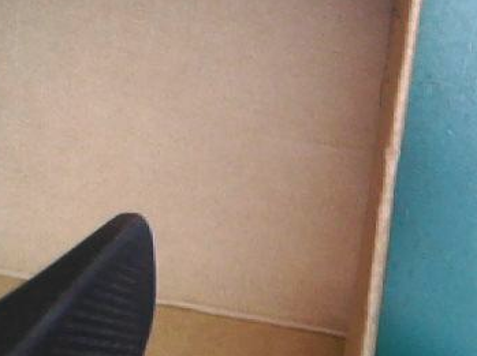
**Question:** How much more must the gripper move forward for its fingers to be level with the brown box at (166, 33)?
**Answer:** 193 millimeters

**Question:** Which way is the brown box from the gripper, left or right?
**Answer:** left

